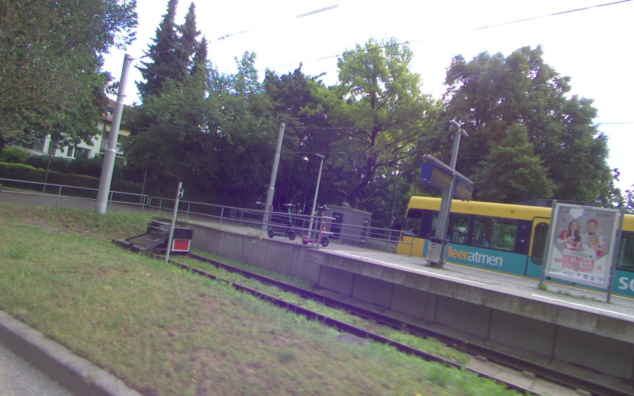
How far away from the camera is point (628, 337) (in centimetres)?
583

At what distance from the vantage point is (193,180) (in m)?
25.7

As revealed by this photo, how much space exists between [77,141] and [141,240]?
10981 mm

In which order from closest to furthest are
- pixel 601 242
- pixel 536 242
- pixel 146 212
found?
pixel 601 242 < pixel 536 242 < pixel 146 212

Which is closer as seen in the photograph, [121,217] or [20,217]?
[20,217]

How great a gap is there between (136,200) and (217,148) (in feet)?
20.7

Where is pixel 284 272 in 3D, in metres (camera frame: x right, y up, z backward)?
(-1.04, -2.29, -11.75)

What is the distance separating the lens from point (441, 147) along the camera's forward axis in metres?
24.3

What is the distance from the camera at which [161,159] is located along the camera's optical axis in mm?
24028

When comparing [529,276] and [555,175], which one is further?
[555,175]

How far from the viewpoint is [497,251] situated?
1337cm

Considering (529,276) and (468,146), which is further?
(468,146)

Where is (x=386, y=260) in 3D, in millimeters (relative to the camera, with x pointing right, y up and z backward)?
(2062, -1770, -10821)

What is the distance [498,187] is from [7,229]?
19.9 metres

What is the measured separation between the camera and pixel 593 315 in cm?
613

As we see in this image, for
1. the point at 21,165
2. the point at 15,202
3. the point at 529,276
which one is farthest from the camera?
the point at 21,165

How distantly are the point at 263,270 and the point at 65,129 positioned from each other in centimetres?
1399

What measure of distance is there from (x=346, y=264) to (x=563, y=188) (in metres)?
18.2

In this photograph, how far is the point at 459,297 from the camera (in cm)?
757

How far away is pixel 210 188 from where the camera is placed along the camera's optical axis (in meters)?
26.9

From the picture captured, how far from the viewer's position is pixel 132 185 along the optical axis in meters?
25.0

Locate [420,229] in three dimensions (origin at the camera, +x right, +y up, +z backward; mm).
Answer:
(4393, -1306, -15537)

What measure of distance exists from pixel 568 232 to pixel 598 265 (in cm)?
98
